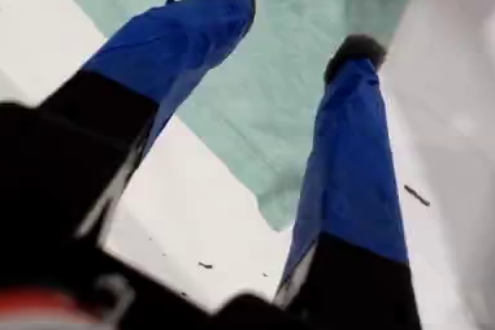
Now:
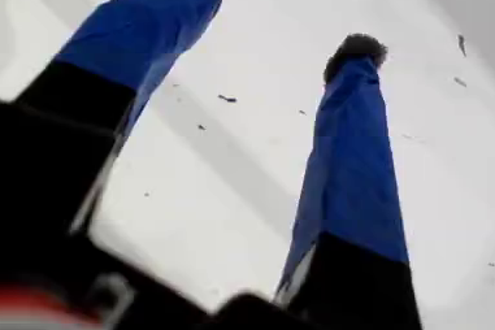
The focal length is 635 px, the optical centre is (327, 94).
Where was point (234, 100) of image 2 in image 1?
[210, 266]
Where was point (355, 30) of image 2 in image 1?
hidden
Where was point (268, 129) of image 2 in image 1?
[236, 291]
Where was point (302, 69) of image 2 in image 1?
[264, 239]
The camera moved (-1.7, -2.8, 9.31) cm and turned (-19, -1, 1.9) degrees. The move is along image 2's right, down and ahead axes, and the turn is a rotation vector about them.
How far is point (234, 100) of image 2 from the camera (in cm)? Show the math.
Same point in image 1: (210, 266)
Lens distortion: small
With the camera's turn undone = (210, 266) rotated by (19, 1, -1.9) degrees = (227, 55)
Disparity in y = 55 - 100 = -45 px
Pixels from centre = 55 - 94 = -39 px
Depth = (focal length * move down - pixels from centre * move ahead) / disparity = (635 * (-2.8) - (-39) * 9.31) / (-45) = (-1778 - (-363.09)) / (-45) = -1414.91 / (-45) = 31.4 cm
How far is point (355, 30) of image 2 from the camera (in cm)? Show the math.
Same point in image 1: hidden, so can't triangulate
Depth by eye ≈ 25.4 cm
